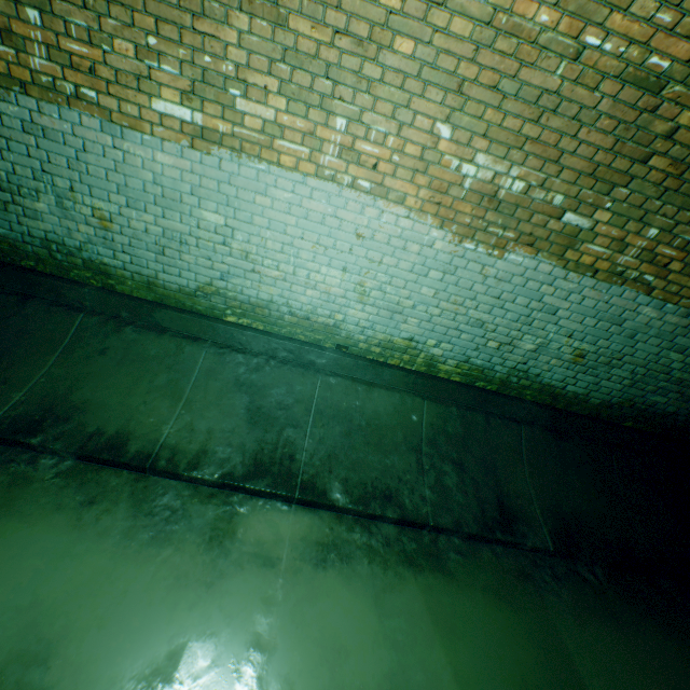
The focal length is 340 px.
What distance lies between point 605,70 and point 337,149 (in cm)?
184

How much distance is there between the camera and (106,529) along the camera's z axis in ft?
8.21

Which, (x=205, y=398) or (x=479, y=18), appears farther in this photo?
(x=205, y=398)

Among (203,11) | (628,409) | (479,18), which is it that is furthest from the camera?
(628,409)

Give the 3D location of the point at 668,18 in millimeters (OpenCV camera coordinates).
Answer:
(1880, -1892, 2002)

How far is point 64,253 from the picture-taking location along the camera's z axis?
11.1ft

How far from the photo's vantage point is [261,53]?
2.40m

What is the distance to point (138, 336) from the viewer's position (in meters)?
3.56

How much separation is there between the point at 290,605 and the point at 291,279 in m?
2.69

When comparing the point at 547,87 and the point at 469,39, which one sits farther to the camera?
the point at 547,87

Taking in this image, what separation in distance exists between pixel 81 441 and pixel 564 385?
16.1 feet

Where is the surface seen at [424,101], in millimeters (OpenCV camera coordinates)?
(576, -1766, 2506)

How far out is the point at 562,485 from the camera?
3916 millimetres

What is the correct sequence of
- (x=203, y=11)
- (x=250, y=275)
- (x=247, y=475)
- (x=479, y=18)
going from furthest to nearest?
(x=250, y=275) → (x=247, y=475) → (x=203, y=11) → (x=479, y=18)

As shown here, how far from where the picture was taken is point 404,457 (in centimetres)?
361

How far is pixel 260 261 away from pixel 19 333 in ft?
7.90

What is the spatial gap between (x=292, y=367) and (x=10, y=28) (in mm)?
3328

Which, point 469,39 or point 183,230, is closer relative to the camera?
point 469,39

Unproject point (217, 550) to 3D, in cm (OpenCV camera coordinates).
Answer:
(-96, 155, 260)

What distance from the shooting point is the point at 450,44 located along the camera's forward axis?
2258 millimetres

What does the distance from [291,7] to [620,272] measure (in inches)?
135

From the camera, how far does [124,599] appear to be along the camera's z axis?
7.30 feet

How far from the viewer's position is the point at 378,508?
312 cm
